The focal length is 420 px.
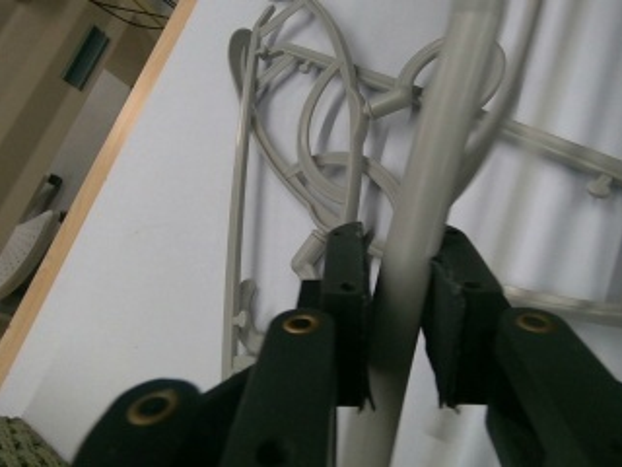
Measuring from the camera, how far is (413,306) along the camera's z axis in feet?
0.294

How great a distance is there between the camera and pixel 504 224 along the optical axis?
200 millimetres

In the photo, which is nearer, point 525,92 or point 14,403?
point 525,92

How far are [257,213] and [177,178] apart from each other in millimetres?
114

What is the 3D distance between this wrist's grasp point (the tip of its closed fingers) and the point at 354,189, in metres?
0.138

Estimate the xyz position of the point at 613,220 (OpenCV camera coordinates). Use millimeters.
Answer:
(132, -6, 172)

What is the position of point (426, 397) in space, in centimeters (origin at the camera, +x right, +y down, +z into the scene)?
(5.4, 7.6, 19.0)

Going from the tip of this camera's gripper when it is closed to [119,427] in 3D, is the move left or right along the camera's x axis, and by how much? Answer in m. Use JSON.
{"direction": "left", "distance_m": 0.044}

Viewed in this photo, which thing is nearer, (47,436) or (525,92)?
(525,92)

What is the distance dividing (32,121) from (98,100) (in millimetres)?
934

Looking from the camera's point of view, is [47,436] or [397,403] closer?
[397,403]

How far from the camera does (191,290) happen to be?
0.312 m

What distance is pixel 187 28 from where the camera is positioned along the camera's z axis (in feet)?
1.636

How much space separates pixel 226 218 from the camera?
322 millimetres

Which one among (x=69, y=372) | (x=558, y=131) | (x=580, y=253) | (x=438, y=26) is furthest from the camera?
(x=69, y=372)

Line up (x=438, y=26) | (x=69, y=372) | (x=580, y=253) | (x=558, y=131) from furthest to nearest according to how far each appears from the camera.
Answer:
(x=69, y=372) → (x=438, y=26) → (x=558, y=131) → (x=580, y=253)

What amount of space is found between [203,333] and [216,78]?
0.249m

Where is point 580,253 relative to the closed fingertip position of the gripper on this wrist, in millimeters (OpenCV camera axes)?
(99, 2, 63)

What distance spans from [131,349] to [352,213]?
0.663ft

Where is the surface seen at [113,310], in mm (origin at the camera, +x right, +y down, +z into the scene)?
(-158, 62, 356)

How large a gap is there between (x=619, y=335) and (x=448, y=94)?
0.442 feet

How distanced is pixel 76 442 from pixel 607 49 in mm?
418

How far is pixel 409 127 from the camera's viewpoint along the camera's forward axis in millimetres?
257

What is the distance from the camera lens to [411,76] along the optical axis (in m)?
0.247

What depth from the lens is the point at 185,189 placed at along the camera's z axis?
367mm

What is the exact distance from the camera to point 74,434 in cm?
32.1

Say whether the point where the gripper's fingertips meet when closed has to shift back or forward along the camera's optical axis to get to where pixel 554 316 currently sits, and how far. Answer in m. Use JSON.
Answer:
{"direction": "back", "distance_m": 0.044}
